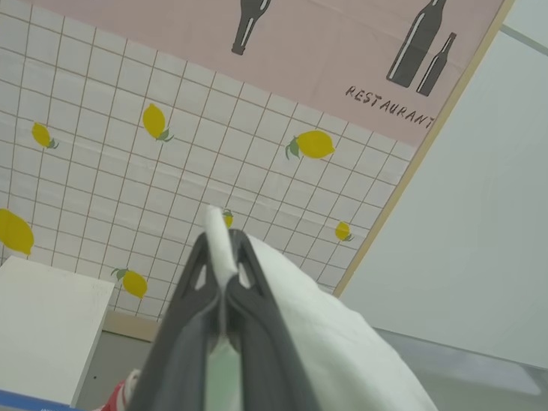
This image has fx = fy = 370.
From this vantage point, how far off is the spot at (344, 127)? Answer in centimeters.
69.1 centimetres
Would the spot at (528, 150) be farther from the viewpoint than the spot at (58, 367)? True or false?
True
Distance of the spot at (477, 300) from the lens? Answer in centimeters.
119.1 centimetres
